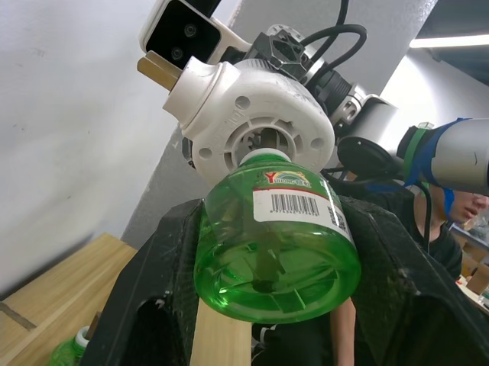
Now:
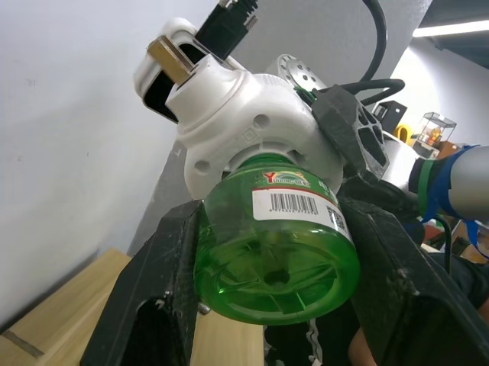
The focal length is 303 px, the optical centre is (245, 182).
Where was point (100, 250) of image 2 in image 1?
[95, 234]
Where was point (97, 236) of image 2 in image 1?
[92, 221]
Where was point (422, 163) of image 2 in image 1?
moved
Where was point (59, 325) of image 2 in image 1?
[51, 301]
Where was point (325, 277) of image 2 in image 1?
on the gripper
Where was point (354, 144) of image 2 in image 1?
moved
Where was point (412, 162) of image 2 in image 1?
moved
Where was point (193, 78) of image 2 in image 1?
moved
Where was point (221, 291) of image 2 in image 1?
on the gripper
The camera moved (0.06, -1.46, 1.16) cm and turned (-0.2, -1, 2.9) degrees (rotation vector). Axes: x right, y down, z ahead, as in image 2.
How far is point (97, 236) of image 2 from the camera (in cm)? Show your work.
Match in image 1: (92, 221)
Lens distortion: small
Without the rotation = (92, 221) rotated by (0.2, 1, -2.9) degrees = (101, 227)
Shift in y = 227 - 236 = -9 px, too small to triangulate
Estimated depth ≈ 52.8 cm
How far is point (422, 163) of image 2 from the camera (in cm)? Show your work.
Match in image 1: it moved, so can't triangulate
Estimated depth ≈ 27.9 cm
